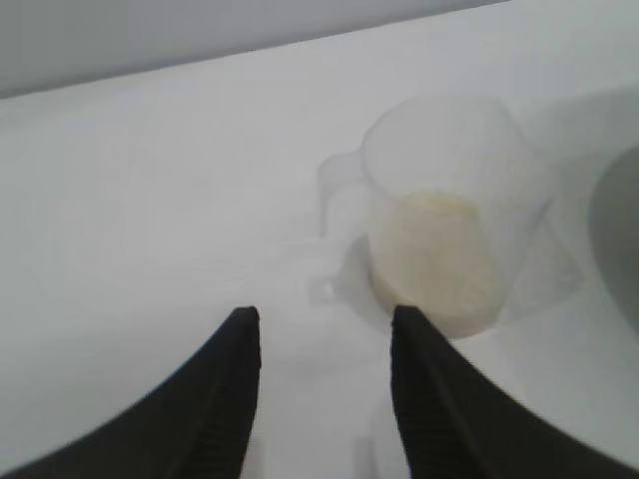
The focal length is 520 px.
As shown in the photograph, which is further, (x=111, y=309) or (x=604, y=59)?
(x=604, y=59)

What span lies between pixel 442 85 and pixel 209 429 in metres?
0.33

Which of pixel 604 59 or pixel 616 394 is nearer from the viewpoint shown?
pixel 616 394

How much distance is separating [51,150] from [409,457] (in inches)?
12.27

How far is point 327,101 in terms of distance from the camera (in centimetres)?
35.6

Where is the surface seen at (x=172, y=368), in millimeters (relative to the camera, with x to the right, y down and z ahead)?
(-65, 60, 218)

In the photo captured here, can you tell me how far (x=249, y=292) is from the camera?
24.3cm

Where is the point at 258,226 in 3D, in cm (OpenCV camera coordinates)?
(-3.6, 0.0, 27.4)

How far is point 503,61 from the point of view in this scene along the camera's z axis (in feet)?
1.25

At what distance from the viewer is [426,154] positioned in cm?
24.1

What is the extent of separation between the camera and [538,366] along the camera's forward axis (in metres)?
0.21

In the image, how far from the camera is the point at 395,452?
189 millimetres

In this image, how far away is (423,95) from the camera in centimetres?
35.5

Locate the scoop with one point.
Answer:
(449,210)

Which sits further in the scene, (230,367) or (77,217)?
(77,217)

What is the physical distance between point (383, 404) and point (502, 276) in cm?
7.9

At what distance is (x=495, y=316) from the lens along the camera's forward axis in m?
0.23

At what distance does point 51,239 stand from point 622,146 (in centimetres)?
32.4
